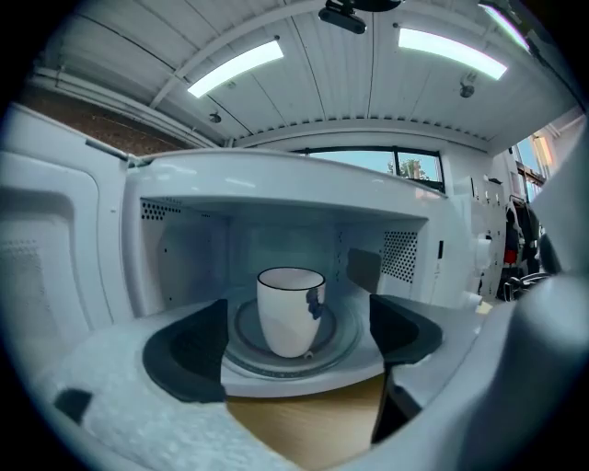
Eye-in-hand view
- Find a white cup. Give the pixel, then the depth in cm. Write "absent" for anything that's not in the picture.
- column 289, row 311, 12.3 cm
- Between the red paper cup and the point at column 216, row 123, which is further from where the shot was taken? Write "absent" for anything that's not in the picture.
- absent
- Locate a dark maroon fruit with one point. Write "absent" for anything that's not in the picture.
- absent
